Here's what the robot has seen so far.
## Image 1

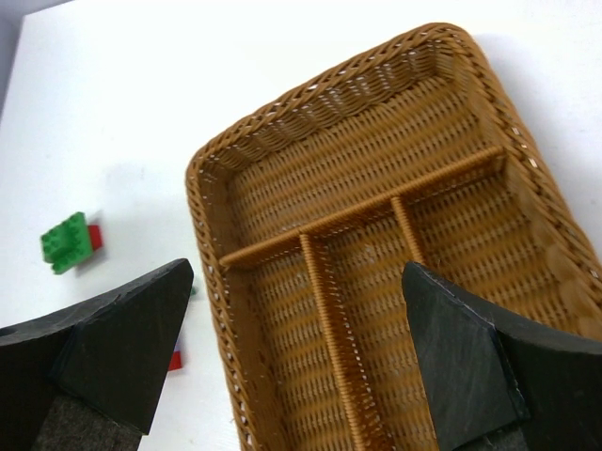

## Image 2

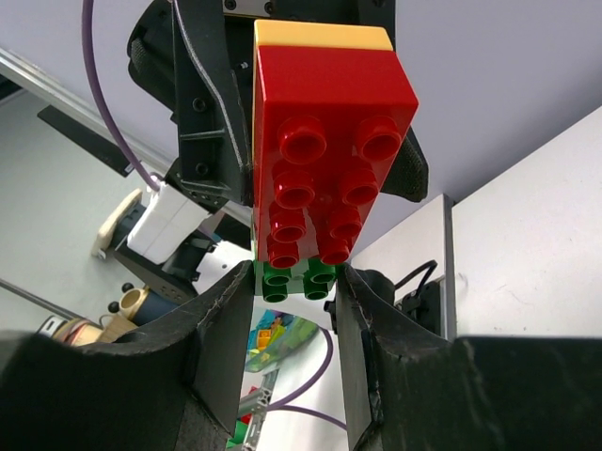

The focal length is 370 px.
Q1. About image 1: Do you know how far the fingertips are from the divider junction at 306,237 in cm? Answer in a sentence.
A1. Measured at the fingertips, my distance to the divider junction at 306,237 is 17.0 cm.

